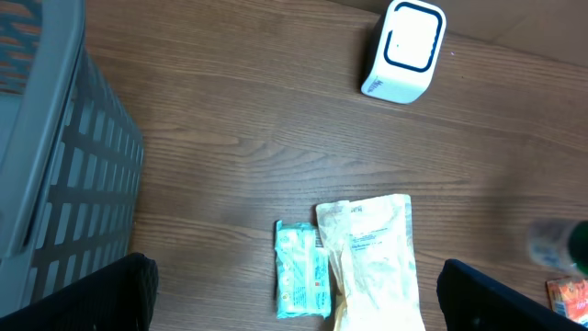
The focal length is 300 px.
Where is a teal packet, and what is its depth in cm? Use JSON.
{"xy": [303, 299], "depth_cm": 38.4}
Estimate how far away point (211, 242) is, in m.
0.404
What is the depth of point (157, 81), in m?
0.423
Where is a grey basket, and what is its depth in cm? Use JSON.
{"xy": [72, 139], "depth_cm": 18.3}
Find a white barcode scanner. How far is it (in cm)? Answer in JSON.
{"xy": [409, 30], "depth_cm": 41.4}
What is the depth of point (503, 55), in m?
0.531
